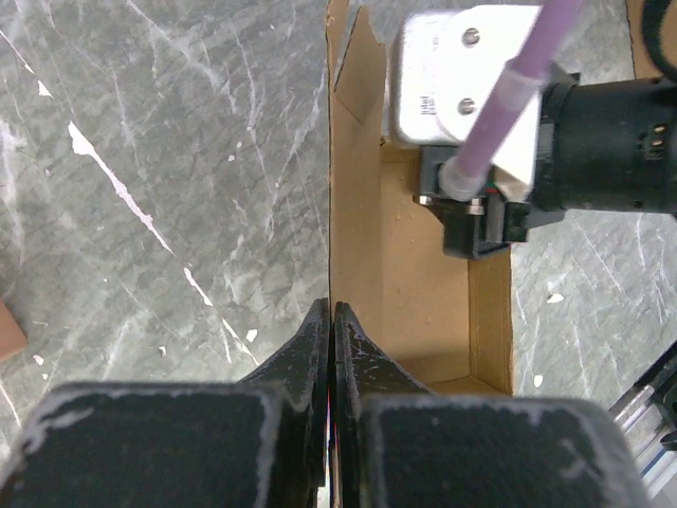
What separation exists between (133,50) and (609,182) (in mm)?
280

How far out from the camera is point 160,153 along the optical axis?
0.882ft

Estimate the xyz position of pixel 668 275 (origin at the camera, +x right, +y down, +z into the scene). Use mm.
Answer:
(314, 18, 389)

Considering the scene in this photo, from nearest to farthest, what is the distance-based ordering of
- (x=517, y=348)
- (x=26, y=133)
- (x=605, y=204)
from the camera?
(x=605, y=204)
(x=26, y=133)
(x=517, y=348)

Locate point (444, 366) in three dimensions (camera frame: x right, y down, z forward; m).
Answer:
(0.083, 0.085, 0.318)

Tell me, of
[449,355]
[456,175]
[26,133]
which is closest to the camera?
[456,175]

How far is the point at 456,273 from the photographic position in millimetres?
320

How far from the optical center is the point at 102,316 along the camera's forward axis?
0.855ft

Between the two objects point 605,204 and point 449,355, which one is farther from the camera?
point 449,355

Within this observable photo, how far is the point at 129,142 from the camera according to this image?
0.264 m

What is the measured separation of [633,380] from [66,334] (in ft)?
1.521

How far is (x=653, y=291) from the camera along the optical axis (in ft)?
1.260

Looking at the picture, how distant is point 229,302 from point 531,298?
24.6 cm

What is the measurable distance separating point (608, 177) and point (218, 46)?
24.7 cm

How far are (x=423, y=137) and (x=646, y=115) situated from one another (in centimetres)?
9.4

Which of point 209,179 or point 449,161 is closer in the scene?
point 449,161

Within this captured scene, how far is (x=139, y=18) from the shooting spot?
265 mm

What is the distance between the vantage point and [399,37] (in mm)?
132

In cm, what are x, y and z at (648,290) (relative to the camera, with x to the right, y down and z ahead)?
(29.1, 3.1, 38.2)

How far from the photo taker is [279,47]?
0.289 metres

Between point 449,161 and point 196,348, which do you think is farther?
point 196,348

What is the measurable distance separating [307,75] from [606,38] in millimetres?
281

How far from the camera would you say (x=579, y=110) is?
6.66 inches
